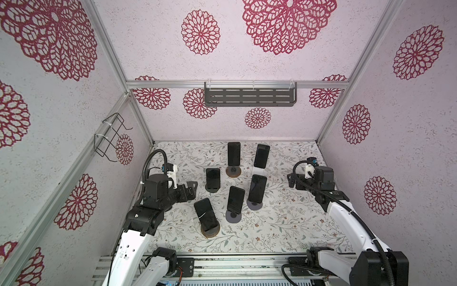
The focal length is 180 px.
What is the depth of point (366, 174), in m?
0.869
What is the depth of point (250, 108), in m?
1.093
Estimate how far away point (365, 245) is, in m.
0.433
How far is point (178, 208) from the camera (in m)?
0.931
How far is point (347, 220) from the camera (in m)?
0.504
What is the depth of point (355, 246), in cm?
47.1
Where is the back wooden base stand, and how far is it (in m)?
(232, 171), 1.074 m
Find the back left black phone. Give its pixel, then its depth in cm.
(234, 151), 99.4 cm
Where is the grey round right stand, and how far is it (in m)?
(253, 205), 0.937 m
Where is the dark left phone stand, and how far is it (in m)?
(211, 188), 0.962 m
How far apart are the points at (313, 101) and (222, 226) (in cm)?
88.1
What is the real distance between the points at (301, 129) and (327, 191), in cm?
72.4
